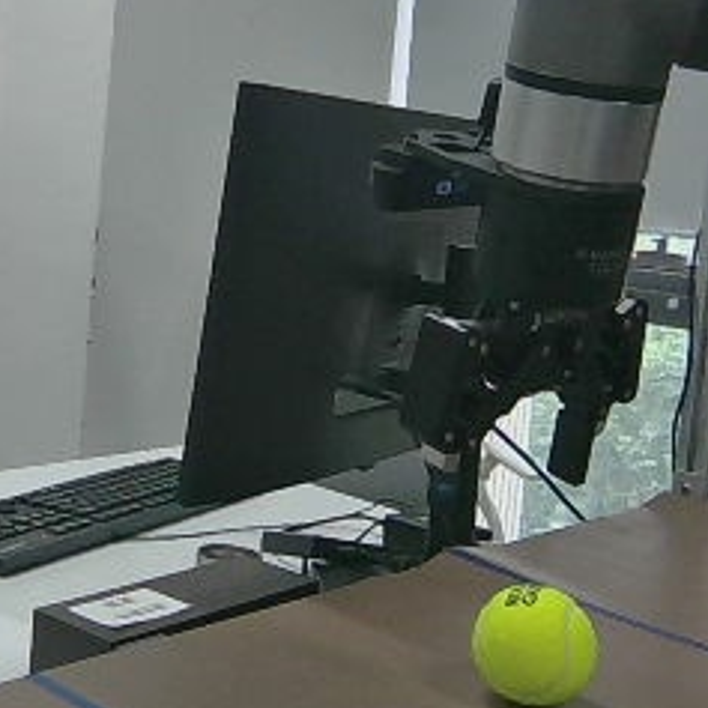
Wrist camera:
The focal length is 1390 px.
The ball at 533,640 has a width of 7.0 cm.
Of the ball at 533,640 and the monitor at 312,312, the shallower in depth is the ball.
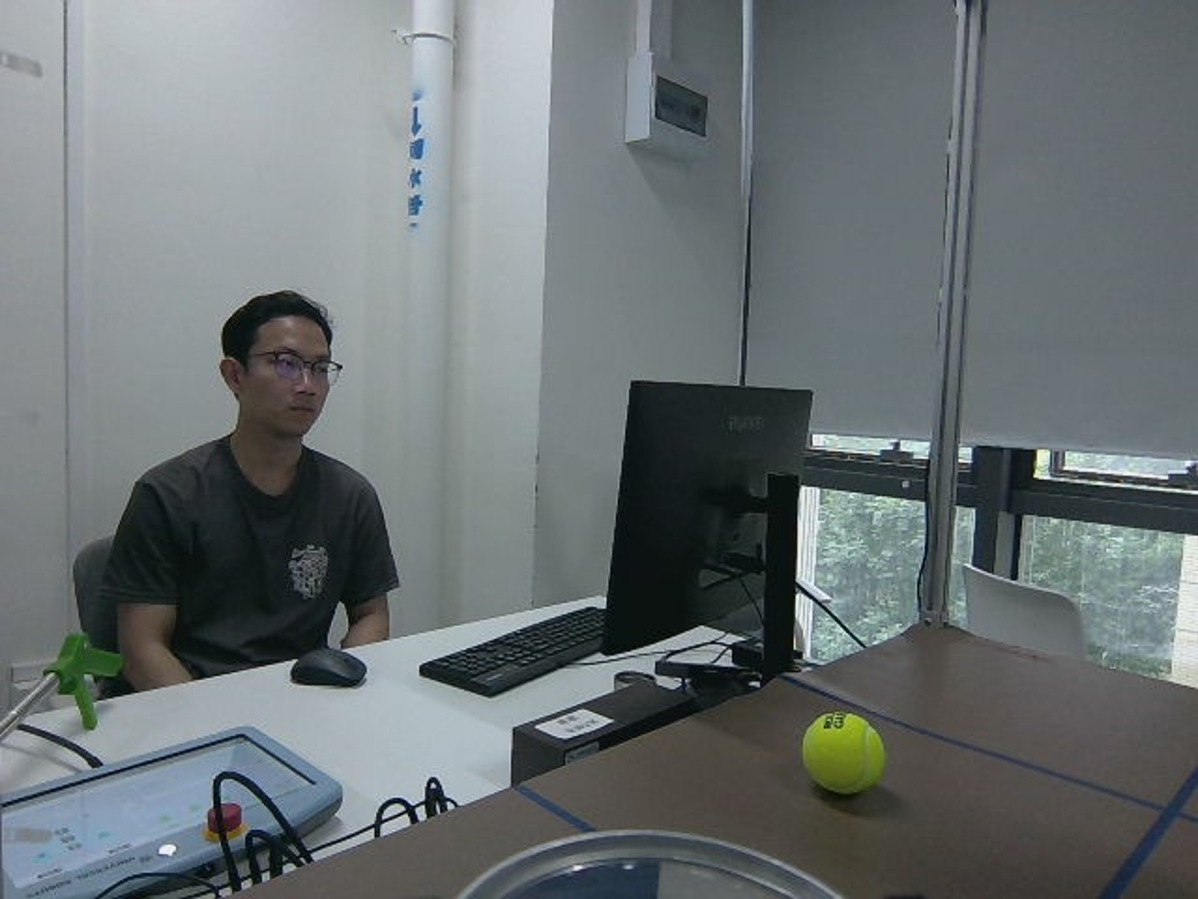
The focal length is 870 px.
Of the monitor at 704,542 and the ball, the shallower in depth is the ball.
